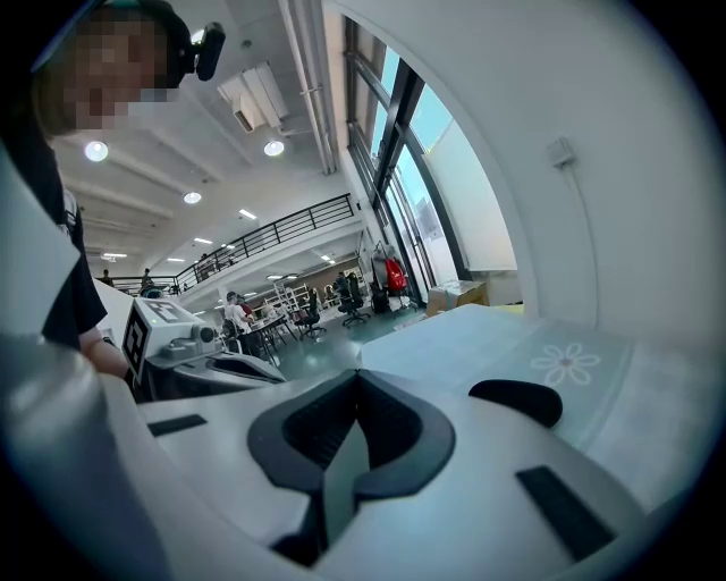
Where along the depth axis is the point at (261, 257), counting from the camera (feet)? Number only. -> 14
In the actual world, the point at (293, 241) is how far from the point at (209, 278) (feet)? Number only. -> 10
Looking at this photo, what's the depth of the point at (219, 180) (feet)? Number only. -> 12
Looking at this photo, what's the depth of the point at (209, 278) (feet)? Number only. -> 14
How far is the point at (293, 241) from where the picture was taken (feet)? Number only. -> 14
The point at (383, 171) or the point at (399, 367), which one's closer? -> point at (399, 367)
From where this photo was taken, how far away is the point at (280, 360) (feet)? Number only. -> 10
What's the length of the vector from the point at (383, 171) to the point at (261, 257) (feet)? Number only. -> 13
